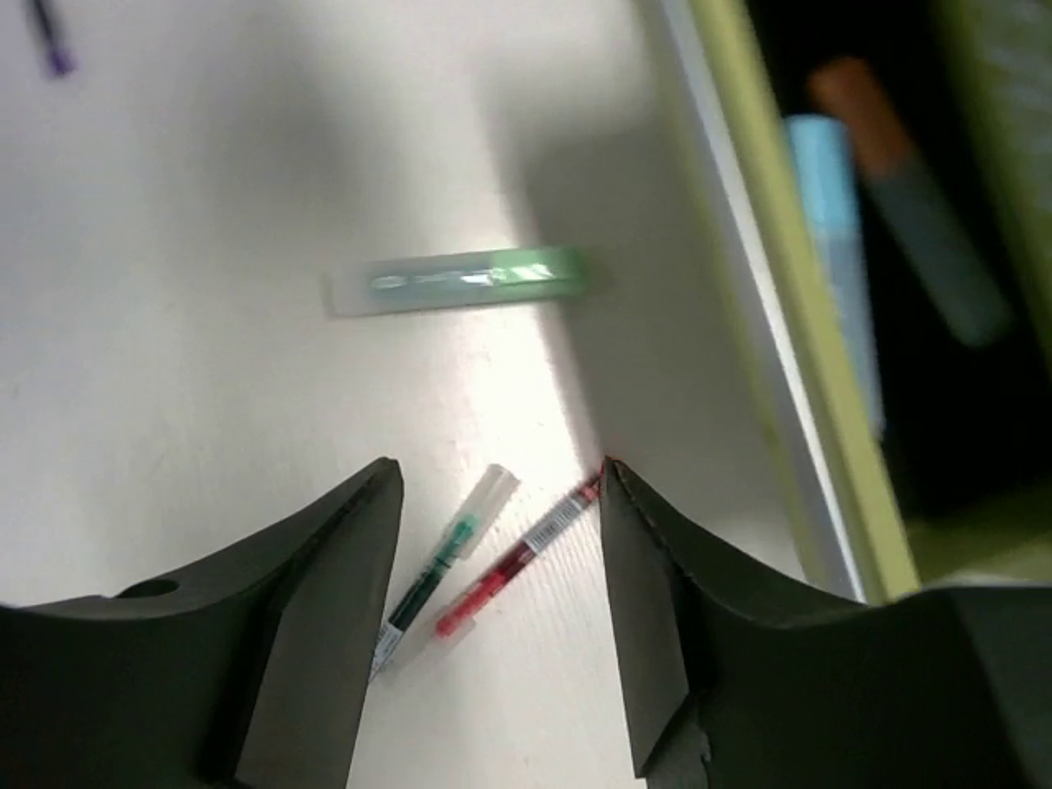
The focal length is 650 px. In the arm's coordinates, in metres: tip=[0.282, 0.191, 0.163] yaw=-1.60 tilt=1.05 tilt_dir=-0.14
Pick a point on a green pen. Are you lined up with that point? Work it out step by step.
Green pen: pixel (498, 484)
Spot straight below the gripper: (450, 488)
Offset right in the picture: about 0.022 m
Offset up in the picture: about 0.002 m
Picture right, in the arm's axes = (cos(yaw), sin(yaw)) = (cos(-1.60), sin(-1.60)) = (-0.029, -1.000)
Picture up, in the arm's axes = (-sin(yaw), cos(yaw)) = (1.000, -0.029)
Move = offset right * picture right + offset up * picture up = 0.022 * (-0.029, -1.000) + 0.002 * (1.000, -0.029) = (0.001, -0.022) m
Target = tip + move = (0.282, 0.191) + (0.001, -0.022) = (0.283, 0.169) m
Distance to move = sqrt(0.001^2 + (-0.022)^2) = 0.022 m
Lined up (within 0.02 m)? 0.022 >= 0.02, so no
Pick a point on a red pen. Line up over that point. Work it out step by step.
Red pen: pixel (567, 510)
Spot straight below the gripper: (450, 488)
Offset right in the picture: about 0.053 m
Offset up in the picture: about -0.009 m
Picture right, in the arm's axes = (cos(yaw), sin(yaw)) = (cos(-1.60), sin(-1.60)) = (-0.029, -1.000)
Picture up, in the arm's axes = (-sin(yaw), cos(yaw)) = (1.000, -0.029)
Move = offset right * picture right + offset up * picture up = 0.053 * (-0.029, -1.000) + (-0.009) * (1.000, -0.029) = (-0.011, -0.053) m
Target = tip + move = (0.282, 0.191) + (-0.011, -0.053) = (0.271, 0.138) m
Distance to move = sqrt((-0.011)^2 + (-0.053)^2) = 0.054 m
Lined up before moving (within 0.02 m)? 0.054 >= 0.02, so no
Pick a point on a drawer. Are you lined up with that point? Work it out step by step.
Drawer: pixel (941, 497)
Spot straight below the gripper: (450, 488)
Offset right in the picture: about 0.180 m
Offset up in the picture: about -0.004 m
Picture right, in the arm's axes = (cos(yaw), sin(yaw)) = (cos(-1.60), sin(-1.60)) = (-0.029, -1.000)
Picture up, in the arm's axes = (-sin(yaw), cos(yaw)) = (1.000, -0.029)
Move = offset right * picture right + offset up * picture up = 0.180 * (-0.029, -1.000) + (-0.004) * (1.000, -0.029) = (-0.009, -0.180) m
Target = tip + move = (0.282, 0.191) + (-0.009, -0.180) = (0.273, 0.011) m
Distance to move = sqrt((-0.009)^2 + (-0.180)^2) = 0.180 m
Lined up (within 0.02 m)? 0.180 >= 0.02, so no
